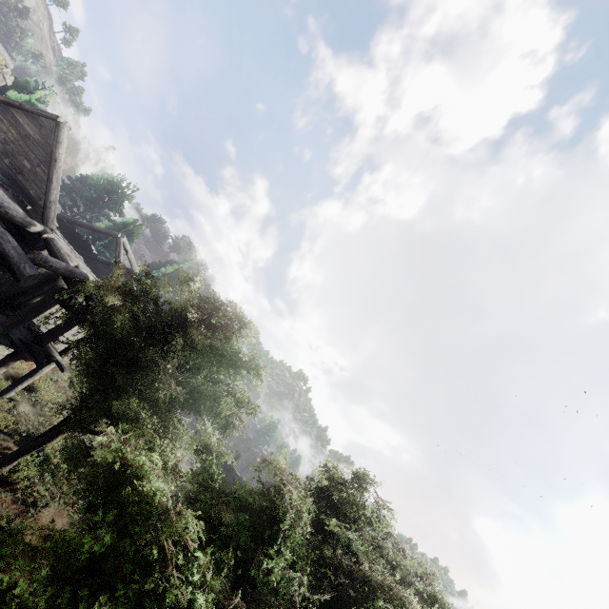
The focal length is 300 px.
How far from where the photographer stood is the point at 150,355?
28.7 ft

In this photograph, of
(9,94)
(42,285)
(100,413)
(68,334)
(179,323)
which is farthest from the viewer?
(9,94)

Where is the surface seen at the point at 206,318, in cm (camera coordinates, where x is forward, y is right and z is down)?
(1212, -388, 55)

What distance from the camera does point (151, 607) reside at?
10.2ft

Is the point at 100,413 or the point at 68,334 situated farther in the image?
the point at 68,334

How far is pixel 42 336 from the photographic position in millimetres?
12188

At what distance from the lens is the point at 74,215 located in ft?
114

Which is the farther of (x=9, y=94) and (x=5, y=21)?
(x=5, y=21)

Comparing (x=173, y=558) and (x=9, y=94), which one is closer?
(x=173, y=558)

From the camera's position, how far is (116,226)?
29.9 meters

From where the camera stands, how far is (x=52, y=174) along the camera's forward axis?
40.1ft

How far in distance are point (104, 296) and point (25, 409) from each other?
8.84 meters

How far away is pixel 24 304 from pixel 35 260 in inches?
219

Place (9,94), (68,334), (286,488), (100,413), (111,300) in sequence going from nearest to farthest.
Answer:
(286,488) < (100,413) < (111,300) < (68,334) < (9,94)

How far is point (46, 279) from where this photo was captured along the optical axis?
1281cm

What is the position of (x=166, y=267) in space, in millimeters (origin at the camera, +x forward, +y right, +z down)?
(39469, -17823, -4749)

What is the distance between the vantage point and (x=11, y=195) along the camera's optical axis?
10977mm

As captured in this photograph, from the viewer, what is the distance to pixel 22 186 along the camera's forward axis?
11836 millimetres

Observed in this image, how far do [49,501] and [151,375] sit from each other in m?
7.04

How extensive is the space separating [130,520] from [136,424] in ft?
16.6

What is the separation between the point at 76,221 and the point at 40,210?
1096 cm

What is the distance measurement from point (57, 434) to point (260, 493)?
8782 millimetres

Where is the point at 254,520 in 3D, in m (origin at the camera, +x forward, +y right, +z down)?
(5.05, -0.83, 3.58)
